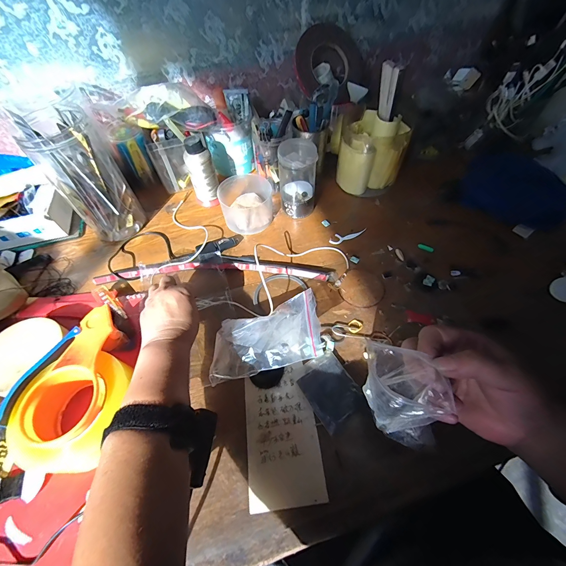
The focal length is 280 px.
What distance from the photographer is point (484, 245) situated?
1.550 ft

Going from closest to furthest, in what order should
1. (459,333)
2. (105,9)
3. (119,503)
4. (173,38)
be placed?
(119,503)
(459,333)
(105,9)
(173,38)

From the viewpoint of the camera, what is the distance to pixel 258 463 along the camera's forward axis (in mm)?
311

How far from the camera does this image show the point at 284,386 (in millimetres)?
361

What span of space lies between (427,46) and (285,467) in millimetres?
853

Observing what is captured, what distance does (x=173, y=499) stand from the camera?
21.4 centimetres

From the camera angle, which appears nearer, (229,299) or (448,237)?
(229,299)

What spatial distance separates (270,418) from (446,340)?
0.219 metres

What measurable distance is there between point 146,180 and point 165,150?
103 millimetres

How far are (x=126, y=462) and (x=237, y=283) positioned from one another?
28.7 cm

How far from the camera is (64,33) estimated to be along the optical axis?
0.442 meters

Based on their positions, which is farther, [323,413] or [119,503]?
[323,413]

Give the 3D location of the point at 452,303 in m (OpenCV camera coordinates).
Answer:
(0.252, 0.030, 0.417)

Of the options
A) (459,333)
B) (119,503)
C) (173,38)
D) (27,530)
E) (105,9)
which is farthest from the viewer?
(173,38)

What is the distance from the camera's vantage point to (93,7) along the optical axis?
1.413 feet

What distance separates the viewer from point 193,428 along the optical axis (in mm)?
265

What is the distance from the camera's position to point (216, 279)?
0.458 meters

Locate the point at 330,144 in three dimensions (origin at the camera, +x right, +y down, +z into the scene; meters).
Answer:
(0.102, -0.298, 0.605)

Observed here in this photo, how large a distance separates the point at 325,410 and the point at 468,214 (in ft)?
1.431

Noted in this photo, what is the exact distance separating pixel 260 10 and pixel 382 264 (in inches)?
19.42

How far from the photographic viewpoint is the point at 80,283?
1.560 feet

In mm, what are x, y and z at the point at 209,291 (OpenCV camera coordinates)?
(-116, 14, 445)
